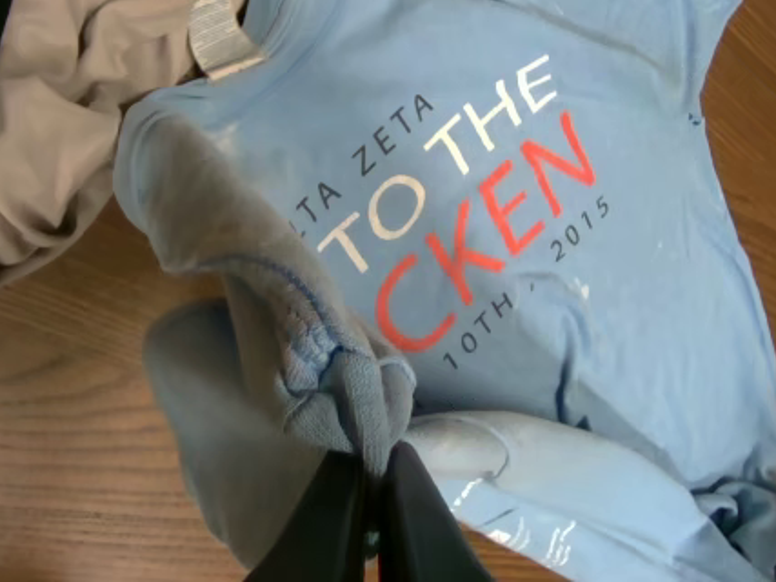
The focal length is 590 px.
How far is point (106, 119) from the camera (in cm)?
22.2
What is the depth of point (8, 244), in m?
0.23
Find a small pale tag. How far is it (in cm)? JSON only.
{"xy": [226, 53], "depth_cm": 26.8}
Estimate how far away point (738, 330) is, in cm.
47.2
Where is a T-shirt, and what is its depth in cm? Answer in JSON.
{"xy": [460, 126], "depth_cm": 33.3}
